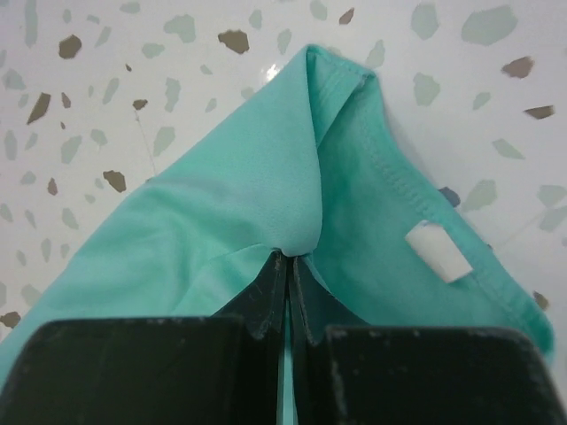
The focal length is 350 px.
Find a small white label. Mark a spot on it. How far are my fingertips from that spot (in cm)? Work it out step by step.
Where the fingertips would meet: at (287, 259), depth ≈ 14.9 cm
Small white label: at (438, 251), depth ≈ 15.2 cm
Forward = object depth - fingertip depth = 15.2 - 14.9 = 0.3 cm
Right of the fingertips ≈ 6.6 cm
Down from the fingertips ≈ -0.3 cm
Total distance = sqrt(forward^2 + right^2 + down^2) = sqrt(0.3^2 + 6.6^2 + (-0.3)^2) = 6.6 cm
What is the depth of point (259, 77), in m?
0.18
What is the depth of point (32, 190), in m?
0.23
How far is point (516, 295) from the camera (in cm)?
14.3
